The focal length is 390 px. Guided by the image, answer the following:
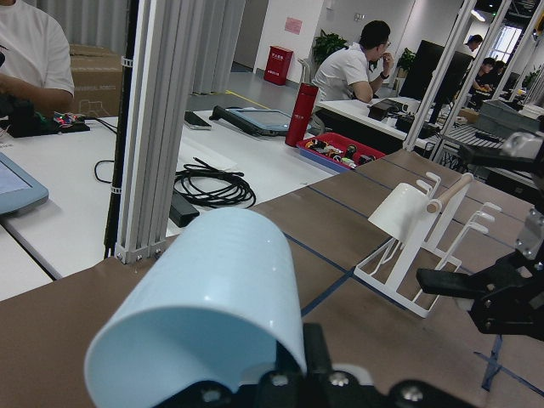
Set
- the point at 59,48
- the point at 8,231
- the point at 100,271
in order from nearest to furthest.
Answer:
the point at 100,271
the point at 8,231
the point at 59,48

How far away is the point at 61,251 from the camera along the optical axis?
64.6 centimetres

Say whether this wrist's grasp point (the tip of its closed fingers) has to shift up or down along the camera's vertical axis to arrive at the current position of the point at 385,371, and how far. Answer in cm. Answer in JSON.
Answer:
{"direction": "down", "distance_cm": 15.0}

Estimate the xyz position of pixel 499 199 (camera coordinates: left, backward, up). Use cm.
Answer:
(-71.6, -125.2, 2.0)

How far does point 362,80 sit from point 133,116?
94.61 inches

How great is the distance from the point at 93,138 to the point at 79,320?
0.740m

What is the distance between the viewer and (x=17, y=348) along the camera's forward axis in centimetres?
39.4

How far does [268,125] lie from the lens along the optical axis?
4.787 ft

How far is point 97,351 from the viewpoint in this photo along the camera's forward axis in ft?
0.408

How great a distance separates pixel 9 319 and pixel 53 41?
1233 millimetres

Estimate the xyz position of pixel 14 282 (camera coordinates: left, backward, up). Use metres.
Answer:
(0.370, -0.561, -0.110)

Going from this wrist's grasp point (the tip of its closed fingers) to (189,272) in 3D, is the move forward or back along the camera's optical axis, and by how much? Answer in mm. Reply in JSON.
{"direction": "back", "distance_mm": 28}

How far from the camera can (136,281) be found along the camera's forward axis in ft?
1.696

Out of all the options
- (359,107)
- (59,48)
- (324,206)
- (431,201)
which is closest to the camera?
(431,201)

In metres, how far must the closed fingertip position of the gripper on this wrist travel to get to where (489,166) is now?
0.156

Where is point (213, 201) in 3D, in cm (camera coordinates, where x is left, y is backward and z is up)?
(13.7, -89.5, 0.9)

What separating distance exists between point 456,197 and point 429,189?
0.104m

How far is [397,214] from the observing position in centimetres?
61.9

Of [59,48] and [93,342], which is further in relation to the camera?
[59,48]

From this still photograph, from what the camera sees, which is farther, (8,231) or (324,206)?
(324,206)

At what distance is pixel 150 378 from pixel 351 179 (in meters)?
0.962

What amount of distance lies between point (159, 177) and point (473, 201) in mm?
998

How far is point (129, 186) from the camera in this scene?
19.19 inches

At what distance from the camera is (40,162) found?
875 mm

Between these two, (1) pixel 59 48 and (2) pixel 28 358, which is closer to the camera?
(2) pixel 28 358

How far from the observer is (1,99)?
3.003 ft

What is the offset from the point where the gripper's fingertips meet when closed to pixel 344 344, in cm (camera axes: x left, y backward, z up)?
(-8.0, -35.7, -12.5)
